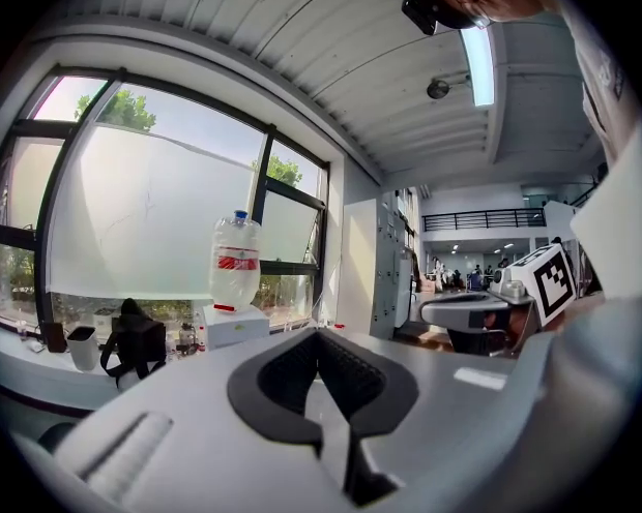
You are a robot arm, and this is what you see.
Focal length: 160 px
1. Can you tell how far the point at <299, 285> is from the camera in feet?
6.4 feet
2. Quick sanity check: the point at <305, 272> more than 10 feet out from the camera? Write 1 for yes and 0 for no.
0
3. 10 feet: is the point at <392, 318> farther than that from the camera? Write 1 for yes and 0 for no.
0
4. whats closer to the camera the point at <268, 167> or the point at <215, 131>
the point at <215, 131>
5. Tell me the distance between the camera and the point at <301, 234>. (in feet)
5.9 feet
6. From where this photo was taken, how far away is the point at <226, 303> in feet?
2.1 feet
